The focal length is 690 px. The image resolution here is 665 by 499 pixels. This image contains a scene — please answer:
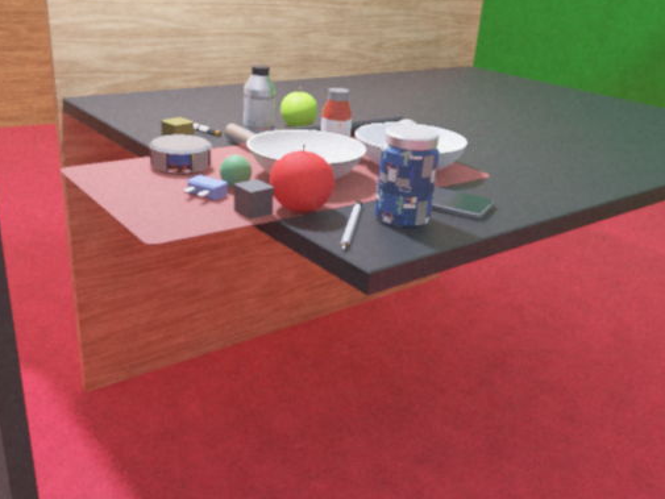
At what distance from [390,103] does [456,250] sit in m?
0.754

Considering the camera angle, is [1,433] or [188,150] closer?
[1,433]

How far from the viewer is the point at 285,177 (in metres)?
0.808

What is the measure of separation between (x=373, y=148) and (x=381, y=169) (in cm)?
17.7

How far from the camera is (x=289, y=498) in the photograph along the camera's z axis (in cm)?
133.5

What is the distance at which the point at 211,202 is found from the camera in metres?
0.858

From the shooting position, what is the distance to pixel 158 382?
1649mm

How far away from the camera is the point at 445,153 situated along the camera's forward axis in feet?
3.197

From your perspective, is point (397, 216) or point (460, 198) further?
point (460, 198)

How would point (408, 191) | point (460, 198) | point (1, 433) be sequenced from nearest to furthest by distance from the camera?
point (1, 433) → point (408, 191) → point (460, 198)

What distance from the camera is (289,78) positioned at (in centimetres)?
164.3

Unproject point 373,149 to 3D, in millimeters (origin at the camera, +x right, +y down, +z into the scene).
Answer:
(57, -141, 986)

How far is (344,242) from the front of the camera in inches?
29.66

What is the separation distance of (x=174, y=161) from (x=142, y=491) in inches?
28.35

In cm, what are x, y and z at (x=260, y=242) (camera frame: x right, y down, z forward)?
(-18.5, -1.7, 176.5)

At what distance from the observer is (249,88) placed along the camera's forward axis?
3.738ft

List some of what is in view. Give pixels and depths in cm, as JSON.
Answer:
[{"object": "block", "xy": [253, 199], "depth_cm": 80.7}, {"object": "ball", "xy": [235, 170], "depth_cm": 88.5}, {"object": "bottle", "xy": [260, 100], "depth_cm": 114.2}, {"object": "jar", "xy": [407, 175], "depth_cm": 79.3}]

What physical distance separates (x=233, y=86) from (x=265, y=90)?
42.3cm
